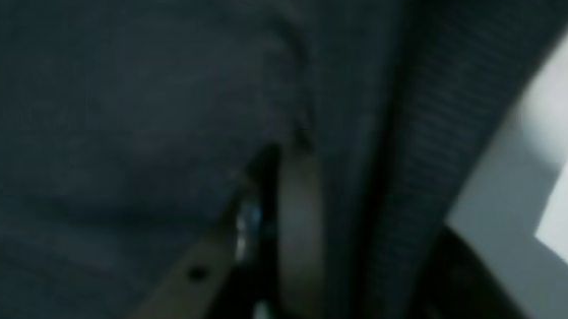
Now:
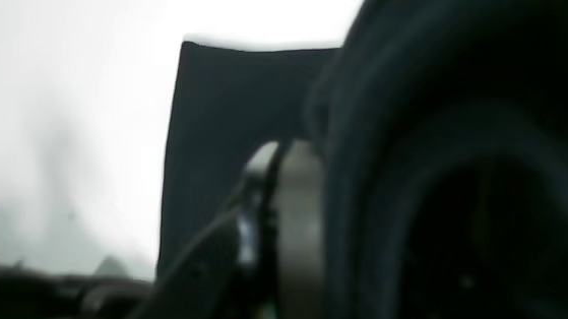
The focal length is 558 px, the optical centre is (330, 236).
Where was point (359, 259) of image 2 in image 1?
moved
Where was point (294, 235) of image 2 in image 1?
moved
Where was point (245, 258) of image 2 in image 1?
on the gripper
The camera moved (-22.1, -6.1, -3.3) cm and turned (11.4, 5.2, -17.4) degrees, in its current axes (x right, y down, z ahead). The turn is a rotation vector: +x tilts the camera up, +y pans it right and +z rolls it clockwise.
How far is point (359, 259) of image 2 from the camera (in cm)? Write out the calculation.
Same point in image 1: it moved, so can't triangulate
Depth ≈ 9.2 cm
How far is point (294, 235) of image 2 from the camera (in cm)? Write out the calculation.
Same point in image 1: it moved, so can't triangulate
Depth ≈ 9.3 cm
